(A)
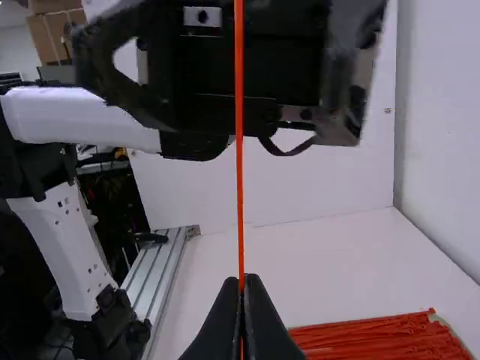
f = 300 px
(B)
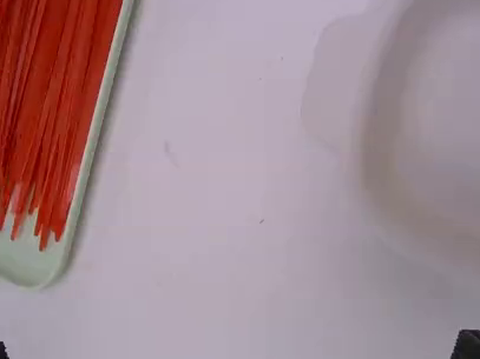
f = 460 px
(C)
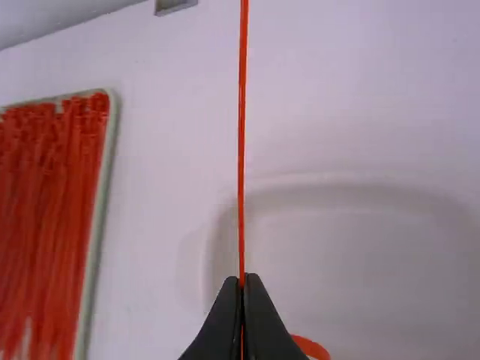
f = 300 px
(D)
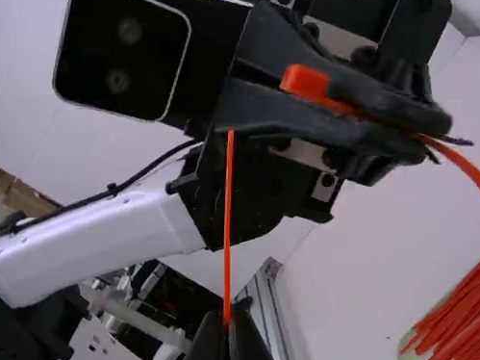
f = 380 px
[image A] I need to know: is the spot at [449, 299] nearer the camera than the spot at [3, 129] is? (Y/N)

N

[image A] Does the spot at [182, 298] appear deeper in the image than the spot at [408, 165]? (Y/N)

N

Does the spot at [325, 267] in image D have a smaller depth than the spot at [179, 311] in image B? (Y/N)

N

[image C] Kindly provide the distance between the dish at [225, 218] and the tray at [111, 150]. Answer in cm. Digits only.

19.3

